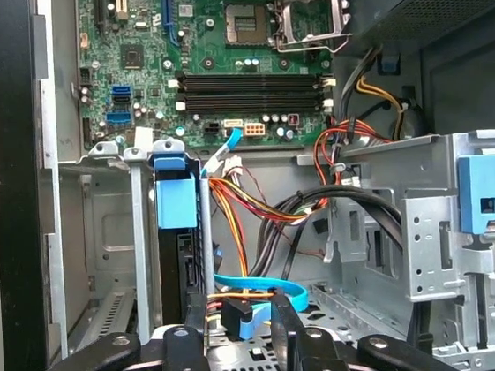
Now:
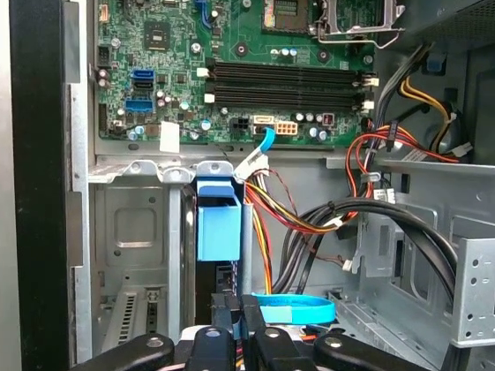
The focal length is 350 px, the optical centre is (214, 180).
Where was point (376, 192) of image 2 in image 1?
[343, 181]
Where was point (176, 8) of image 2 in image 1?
[147, 32]
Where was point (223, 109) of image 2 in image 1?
[195, 116]
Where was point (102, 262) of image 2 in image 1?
[92, 267]
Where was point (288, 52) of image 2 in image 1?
[251, 62]
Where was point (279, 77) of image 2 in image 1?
[244, 84]
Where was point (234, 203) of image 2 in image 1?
[189, 176]
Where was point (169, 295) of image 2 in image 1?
[136, 263]
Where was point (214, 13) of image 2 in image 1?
[181, 33]
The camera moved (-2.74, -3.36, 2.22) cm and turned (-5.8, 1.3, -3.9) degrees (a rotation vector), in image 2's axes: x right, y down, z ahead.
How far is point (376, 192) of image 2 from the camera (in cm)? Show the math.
In image 1: (343, 181)
Lens distortion: small
Corrected for the turn = (343, 181) rotated by (5.8, -1.3, 3.9) degrees = (335, 154)
Parallax in x = 335 - 376 = -41 px
Pixels from centre = 335 - 214 = 121 px
Depth = (focal length * move right - pixels from centre * move ahead) / parallax = (350 * (-2.74) - 121 * 2.22) / (-41) = (-959 - 268.62) / (-41) = -1227.62 / (-41) = 29.9 cm
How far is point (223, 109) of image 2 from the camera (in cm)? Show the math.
In image 1: (195, 116)
Lens distortion: small
Corrected for the turn = (195, 116) rotated by (5.8, -1.3, 3.9) degrees = (192, 77)
Parallax in y = 77 - 109 = -32 px
Pixels from centre = 77 - 180 = -103 px
Depth = (focal length * move down - pixels from centre * move ahead) / parallax = (350 * (-3.36) - (-103) * 2.22) / (-32) = (-1176 - (-228.66)) / (-32) = -947.34 / (-32) = 29.6 cm
